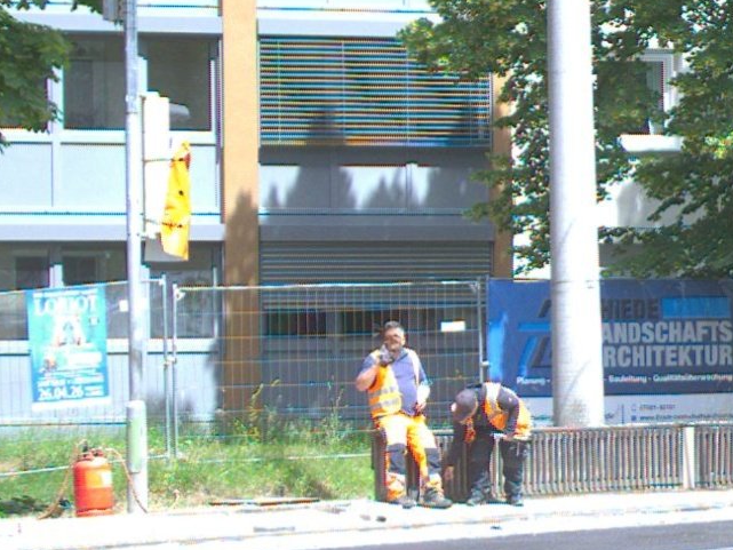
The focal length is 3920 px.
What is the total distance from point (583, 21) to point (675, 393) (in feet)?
14.5

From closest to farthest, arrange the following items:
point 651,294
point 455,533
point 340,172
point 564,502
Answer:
point 455,533 < point 564,502 < point 651,294 < point 340,172

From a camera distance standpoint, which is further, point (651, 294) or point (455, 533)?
point (651, 294)

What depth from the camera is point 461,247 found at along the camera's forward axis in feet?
166

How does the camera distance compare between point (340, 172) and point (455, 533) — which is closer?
point (455, 533)

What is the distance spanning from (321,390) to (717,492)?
14.8m

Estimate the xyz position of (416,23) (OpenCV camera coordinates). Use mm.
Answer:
(645, -3208, 50531)

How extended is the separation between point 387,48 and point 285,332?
12.8ft

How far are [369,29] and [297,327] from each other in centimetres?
392

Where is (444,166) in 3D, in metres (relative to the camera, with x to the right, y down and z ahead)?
(1.00, -1.39, 50.65)

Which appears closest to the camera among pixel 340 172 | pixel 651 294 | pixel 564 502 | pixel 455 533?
pixel 455 533

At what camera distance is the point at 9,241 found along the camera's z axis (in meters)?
48.8

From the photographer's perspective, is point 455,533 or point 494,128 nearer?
point 455,533

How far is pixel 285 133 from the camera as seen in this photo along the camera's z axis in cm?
4995

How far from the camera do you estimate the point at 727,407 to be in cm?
4255

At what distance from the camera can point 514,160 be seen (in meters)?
50.9

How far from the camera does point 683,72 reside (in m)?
44.2

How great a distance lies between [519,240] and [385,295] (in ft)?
6.37

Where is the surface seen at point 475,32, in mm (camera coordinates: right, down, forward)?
(1149, -2544, 41519)

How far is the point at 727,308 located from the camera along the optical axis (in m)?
42.5

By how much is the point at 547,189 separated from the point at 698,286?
9.38 feet

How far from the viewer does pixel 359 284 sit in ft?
165

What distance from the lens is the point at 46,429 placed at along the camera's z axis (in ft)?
161
